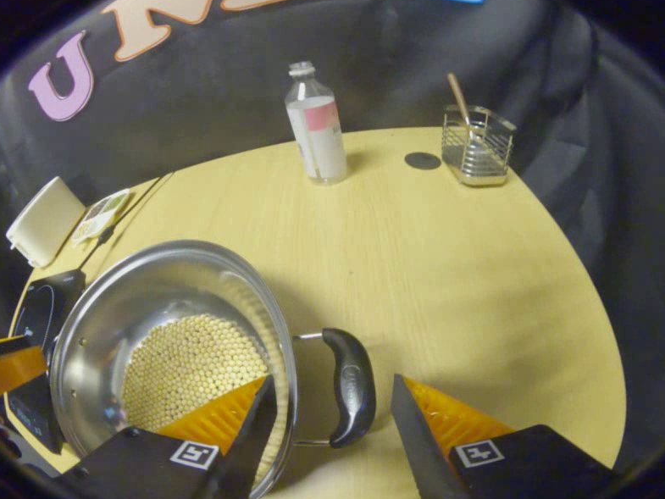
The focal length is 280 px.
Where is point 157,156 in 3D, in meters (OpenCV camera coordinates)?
(-0.393, -0.249, 0.490)

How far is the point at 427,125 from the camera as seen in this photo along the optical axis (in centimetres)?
46.2

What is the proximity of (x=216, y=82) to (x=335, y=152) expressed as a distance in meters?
0.297

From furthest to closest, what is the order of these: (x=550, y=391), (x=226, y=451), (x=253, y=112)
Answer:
1. (x=253, y=112)
2. (x=550, y=391)
3. (x=226, y=451)

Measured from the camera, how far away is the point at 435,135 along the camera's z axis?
1.432ft

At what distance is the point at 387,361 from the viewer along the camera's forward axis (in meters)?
0.194

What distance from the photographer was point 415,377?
179 mm

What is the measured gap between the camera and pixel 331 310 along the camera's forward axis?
23.6 cm

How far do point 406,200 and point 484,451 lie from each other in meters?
0.305

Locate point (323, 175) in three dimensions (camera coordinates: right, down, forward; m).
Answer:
(-0.013, -0.115, 0.361)

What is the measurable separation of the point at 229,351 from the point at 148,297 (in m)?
0.110

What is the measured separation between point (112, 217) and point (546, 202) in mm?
1008

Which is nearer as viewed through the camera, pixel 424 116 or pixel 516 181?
pixel 516 181

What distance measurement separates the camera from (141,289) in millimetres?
225

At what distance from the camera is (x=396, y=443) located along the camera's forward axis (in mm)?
144

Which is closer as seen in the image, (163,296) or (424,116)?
(163,296)

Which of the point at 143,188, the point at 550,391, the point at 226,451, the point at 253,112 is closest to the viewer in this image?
the point at 226,451

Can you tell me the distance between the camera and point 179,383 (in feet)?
0.648

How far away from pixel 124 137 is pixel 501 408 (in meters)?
0.782

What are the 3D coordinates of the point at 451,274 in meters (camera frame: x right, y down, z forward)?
(0.112, 0.025, 0.237)

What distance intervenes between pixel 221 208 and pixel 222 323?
21.6cm

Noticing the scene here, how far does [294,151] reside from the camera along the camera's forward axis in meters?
0.471

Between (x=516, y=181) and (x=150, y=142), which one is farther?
(x=150, y=142)
